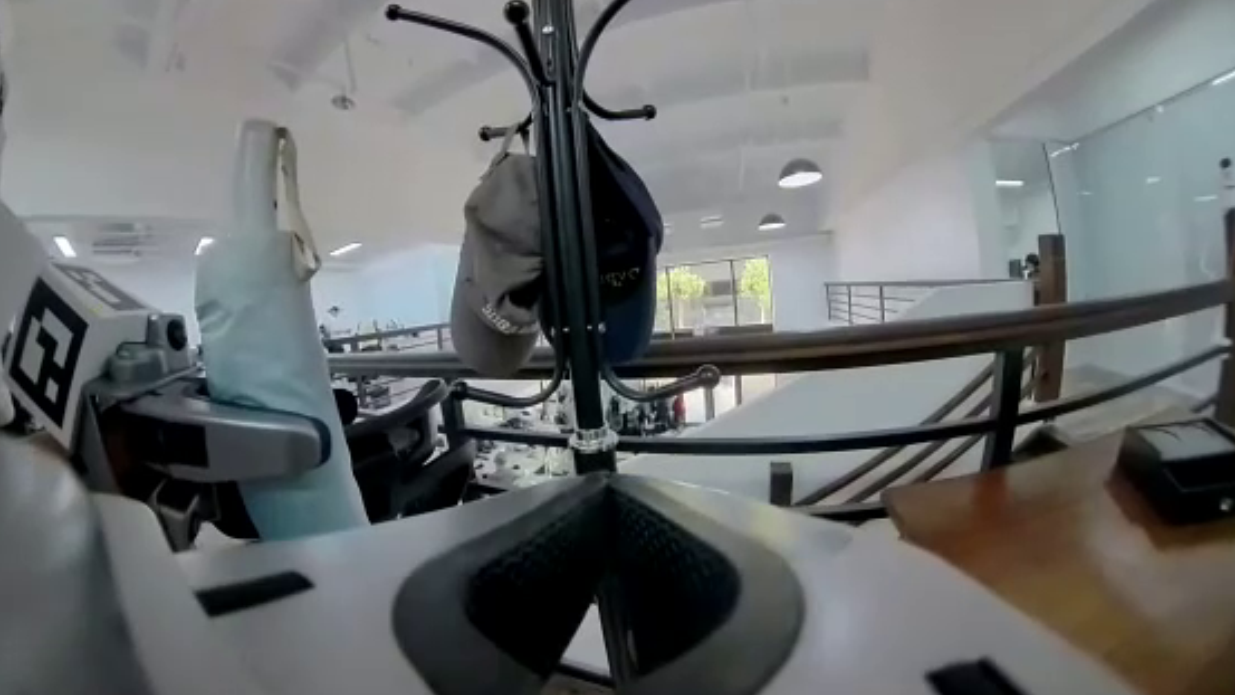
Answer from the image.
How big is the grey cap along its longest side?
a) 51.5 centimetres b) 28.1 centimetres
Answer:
b
